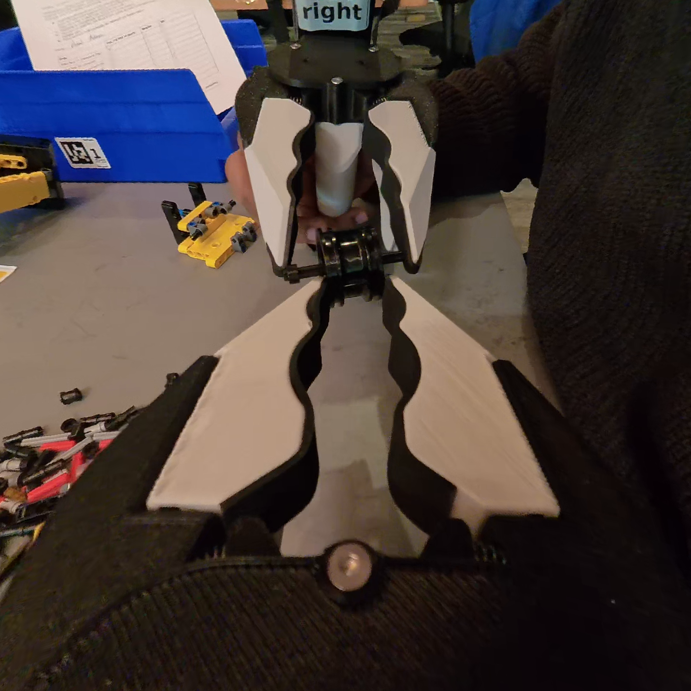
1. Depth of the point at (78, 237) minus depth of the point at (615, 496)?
269 millimetres.
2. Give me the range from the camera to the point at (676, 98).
129 millimetres.
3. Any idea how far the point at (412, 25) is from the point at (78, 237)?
3353 millimetres.
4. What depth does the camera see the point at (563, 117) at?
207 millimetres.
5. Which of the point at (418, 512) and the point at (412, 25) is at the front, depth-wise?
The point at (418, 512).
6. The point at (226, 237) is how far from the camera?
310 millimetres.
